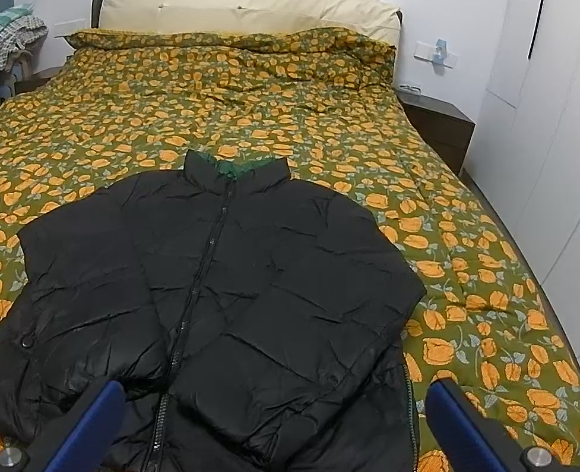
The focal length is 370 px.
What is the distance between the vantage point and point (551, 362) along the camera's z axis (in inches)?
16.86

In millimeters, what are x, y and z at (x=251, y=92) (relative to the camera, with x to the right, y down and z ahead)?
(-153, -596, 1430)

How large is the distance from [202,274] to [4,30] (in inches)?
90.99

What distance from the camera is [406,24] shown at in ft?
5.751

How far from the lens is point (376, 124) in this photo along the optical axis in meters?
1.238

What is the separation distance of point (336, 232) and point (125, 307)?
31.9 centimetres

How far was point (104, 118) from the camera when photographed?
1077mm

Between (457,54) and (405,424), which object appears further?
(457,54)

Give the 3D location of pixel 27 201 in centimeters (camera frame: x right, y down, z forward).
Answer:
(-54.1, -8.6, 61.7)

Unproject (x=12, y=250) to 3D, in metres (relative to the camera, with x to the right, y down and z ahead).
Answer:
(-0.479, 0.013, 0.500)

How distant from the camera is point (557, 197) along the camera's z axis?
1248 millimetres

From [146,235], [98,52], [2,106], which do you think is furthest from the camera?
[98,52]

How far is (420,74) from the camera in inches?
75.73

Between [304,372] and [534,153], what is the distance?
1681mm

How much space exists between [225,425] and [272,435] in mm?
41

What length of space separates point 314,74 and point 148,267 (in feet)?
4.595

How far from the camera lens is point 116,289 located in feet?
1.351

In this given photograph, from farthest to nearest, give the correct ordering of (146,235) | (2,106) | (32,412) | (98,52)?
1. (98,52)
2. (2,106)
3. (146,235)
4. (32,412)

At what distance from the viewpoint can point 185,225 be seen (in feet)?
1.926

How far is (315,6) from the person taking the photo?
1607 mm

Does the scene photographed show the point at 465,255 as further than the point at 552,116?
No

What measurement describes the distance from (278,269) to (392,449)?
0.303m
